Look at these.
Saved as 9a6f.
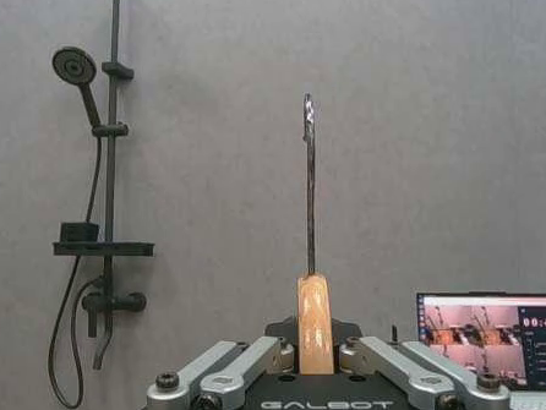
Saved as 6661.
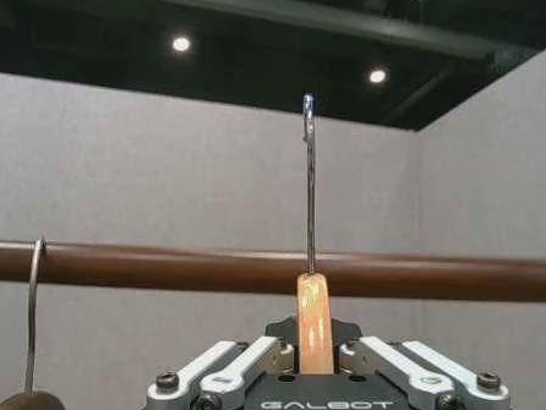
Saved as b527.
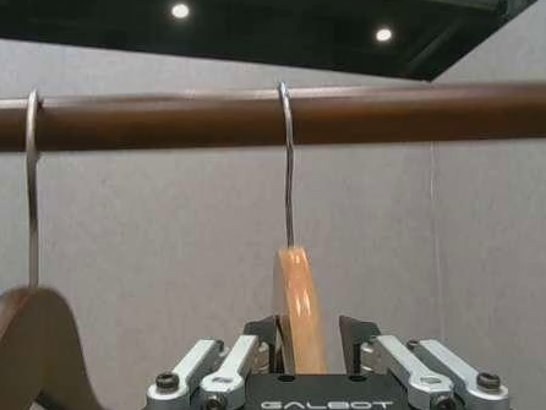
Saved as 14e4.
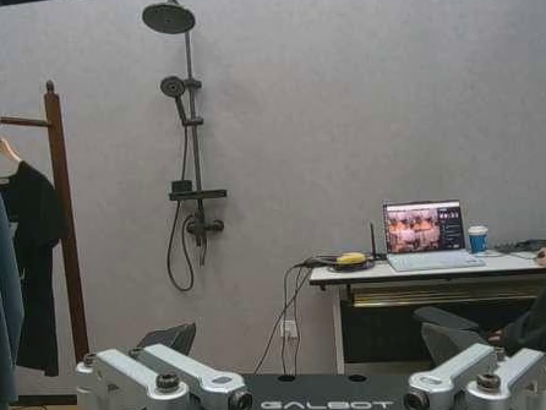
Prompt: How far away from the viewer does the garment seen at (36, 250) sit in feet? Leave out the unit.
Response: 4.6

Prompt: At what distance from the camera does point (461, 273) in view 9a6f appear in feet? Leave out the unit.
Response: 4.2

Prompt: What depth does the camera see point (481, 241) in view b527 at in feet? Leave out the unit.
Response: 5.2

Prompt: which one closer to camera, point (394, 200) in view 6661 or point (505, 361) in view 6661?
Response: point (505, 361) in view 6661

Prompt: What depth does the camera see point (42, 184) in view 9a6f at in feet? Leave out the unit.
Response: 5.1

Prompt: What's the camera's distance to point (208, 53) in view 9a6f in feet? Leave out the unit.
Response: 4.9

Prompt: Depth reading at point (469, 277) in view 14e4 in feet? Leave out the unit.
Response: 5.7

